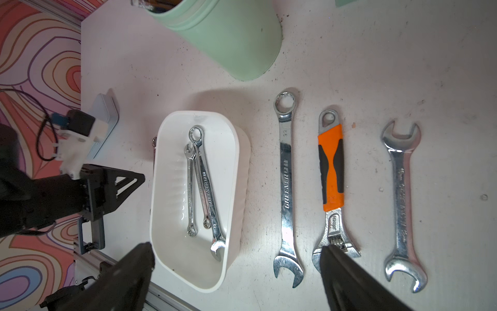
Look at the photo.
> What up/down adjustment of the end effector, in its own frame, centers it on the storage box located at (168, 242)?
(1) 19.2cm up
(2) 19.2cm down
2
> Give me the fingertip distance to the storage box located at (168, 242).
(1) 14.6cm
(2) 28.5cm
2
